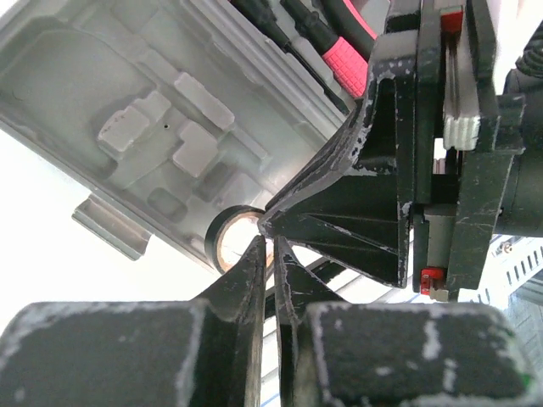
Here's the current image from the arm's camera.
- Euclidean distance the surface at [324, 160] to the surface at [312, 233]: 1.5 inches.
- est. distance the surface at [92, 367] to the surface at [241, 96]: 8.4 inches.
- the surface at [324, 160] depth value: 6.0 inches.
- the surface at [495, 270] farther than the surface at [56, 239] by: 5.4 inches.
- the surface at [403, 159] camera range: 3.9 inches.
